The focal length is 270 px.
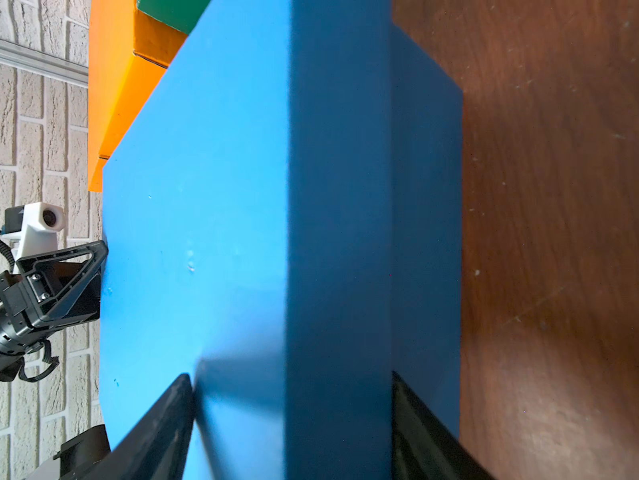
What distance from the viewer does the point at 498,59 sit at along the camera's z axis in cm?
12.3

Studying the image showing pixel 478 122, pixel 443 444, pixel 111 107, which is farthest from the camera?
pixel 111 107

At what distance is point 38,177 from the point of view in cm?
58.5

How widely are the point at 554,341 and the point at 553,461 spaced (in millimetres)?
43

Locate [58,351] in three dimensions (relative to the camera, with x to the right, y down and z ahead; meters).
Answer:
(-0.613, 0.244, 0.570)

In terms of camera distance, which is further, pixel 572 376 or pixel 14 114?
pixel 14 114

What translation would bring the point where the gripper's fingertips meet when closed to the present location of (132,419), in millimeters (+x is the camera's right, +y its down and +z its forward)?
(-100, 48, 52)

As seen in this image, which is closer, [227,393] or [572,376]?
[227,393]

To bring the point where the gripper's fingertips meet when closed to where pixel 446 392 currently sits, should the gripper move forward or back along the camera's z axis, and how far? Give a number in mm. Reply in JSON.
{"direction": "forward", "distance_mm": 29}

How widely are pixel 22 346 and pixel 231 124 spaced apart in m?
0.354

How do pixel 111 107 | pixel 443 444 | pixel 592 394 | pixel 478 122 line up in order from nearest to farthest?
pixel 443 444
pixel 592 394
pixel 478 122
pixel 111 107

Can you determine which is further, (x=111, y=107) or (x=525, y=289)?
(x=111, y=107)

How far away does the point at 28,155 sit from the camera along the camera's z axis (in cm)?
57.0

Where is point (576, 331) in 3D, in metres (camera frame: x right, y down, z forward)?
(0.093, 0.031, 0.109)

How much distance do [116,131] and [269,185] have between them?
0.291m

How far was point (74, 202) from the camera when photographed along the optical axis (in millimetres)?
634

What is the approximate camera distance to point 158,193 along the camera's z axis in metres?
0.122

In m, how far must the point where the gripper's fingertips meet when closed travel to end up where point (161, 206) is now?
0.094

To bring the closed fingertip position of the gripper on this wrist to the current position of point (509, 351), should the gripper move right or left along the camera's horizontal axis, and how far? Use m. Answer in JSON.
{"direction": "right", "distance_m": 0.088}

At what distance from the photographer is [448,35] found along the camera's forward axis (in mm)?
137

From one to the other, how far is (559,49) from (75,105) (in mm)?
931

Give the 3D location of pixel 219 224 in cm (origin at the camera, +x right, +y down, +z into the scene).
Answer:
(-2.9, -0.4, 7.6)

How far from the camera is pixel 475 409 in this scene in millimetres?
132

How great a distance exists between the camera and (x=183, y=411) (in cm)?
8.1

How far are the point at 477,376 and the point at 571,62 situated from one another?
0.400 feet

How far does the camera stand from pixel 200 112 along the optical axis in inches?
3.48

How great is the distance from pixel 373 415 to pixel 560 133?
11.7cm
